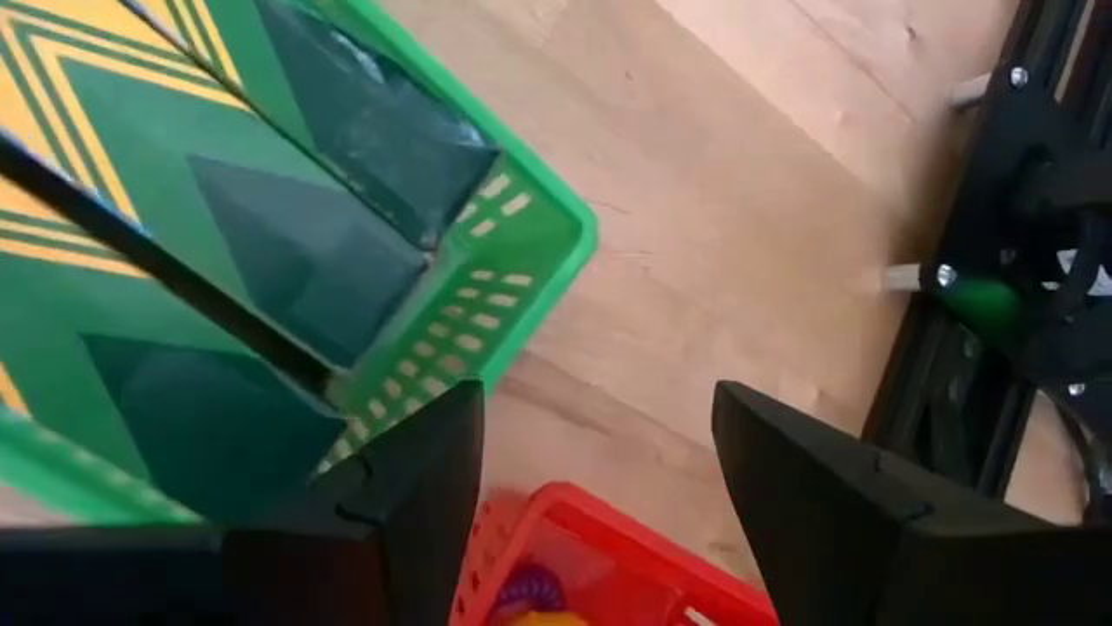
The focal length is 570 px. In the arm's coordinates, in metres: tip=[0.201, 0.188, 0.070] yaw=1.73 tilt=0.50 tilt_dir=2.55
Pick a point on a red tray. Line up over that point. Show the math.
Red tray: at (591, 557)
Going straight down, the gripper lands at: (494, 364)
Error right in the image ≈ 0.034 m
Error up in the image ≈ -0.069 m
Image right, in the arm's axes = (cos(yaw), sin(yaw)) = (cos(1.73), sin(1.73)) = (-0.159, 0.987)
Image up, in the arm's axes = (-sin(yaw), cos(yaw)) = (-0.987, -0.159)
Move = error right × image right + error up × image up = 0.034 × (-0.159, 0.987) + (-0.069) × (-0.987, -0.159) = (0.063, 0.045) m
New position = tip + move = (0.201, 0.188) + (0.063, 0.045) = (0.264, 0.233) m
Distance to move = √(0.063² + 0.045²) = 0.077 m
Already lined up (within 0.02 m)? 0.077 ≥ 0.02, so no
